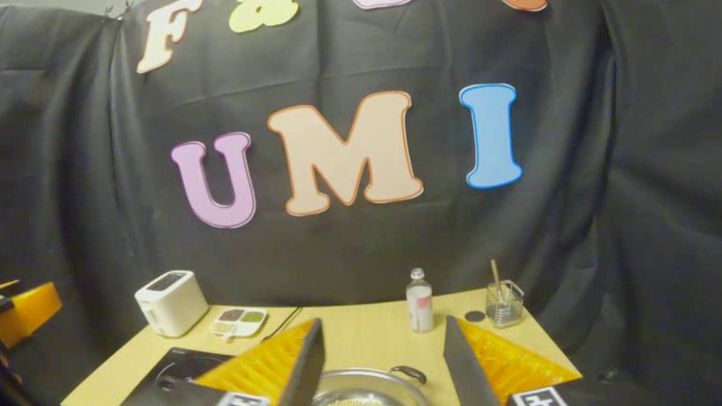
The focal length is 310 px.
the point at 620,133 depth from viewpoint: 0.607 m
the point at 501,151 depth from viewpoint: 0.743 m
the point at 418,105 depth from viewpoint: 0.736 m
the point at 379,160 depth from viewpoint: 0.779 m
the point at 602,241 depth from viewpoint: 0.744 m
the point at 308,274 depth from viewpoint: 0.883 m
